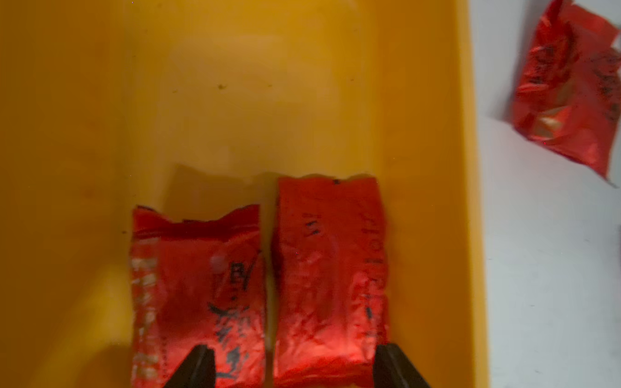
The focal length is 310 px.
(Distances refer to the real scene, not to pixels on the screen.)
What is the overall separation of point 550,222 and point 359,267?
132mm

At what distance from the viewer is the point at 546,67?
18.5cm

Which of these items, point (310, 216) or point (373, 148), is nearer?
point (310, 216)

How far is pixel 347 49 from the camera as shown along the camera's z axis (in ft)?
0.570

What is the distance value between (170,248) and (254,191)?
0.049 meters

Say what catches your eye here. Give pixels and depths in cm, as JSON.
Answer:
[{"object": "storage box", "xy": [243, 77], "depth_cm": 16.3}]

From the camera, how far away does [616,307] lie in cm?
19.7

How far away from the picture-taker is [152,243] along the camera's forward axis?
0.427 feet

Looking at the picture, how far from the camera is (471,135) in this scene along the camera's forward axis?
0.377 feet

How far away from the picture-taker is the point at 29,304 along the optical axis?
10.9 cm

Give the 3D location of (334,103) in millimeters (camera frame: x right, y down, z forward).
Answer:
(13, -47, 170)

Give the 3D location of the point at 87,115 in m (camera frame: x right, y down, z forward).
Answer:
(-0.104, -0.034, 0.138)

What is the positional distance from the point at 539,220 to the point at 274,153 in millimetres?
162

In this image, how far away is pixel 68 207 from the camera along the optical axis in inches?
5.05

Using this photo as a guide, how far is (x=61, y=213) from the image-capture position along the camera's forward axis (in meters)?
0.125

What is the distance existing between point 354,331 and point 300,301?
26 mm

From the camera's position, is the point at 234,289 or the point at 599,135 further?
the point at 599,135
